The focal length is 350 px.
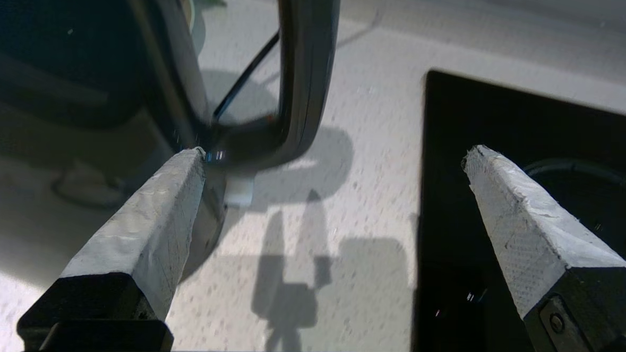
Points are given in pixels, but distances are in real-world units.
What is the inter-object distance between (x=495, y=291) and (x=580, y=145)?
198 millimetres

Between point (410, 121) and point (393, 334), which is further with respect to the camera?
point (410, 121)

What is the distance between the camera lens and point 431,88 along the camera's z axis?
36.1 centimetres

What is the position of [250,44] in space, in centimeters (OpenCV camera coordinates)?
(-6.7, -14.0, 36.3)

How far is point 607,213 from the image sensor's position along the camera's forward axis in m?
0.314

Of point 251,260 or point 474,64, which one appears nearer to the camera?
point 251,260

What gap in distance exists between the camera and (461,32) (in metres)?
0.393

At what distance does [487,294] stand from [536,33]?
1.001 ft

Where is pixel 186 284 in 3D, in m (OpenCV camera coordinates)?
(-0.089, 0.076, 0.240)

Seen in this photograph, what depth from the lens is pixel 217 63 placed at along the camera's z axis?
344 mm

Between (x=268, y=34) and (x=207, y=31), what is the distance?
64 mm

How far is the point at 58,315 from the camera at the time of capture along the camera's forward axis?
63mm

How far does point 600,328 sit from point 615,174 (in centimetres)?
36.6

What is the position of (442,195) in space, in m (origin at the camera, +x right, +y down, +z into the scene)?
(0.112, 0.017, 0.300)

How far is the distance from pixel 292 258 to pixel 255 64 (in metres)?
0.203

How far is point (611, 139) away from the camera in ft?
1.183

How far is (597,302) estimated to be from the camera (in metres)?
0.066

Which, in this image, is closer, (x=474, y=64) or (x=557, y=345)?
(x=557, y=345)

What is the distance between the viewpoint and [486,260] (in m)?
0.275

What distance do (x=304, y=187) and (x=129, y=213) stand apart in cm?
20.6

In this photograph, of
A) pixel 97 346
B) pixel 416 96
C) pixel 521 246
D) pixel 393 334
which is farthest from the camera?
pixel 416 96

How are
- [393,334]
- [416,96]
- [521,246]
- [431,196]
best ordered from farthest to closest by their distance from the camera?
[416,96] → [431,196] → [393,334] → [521,246]

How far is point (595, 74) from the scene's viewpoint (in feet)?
1.319
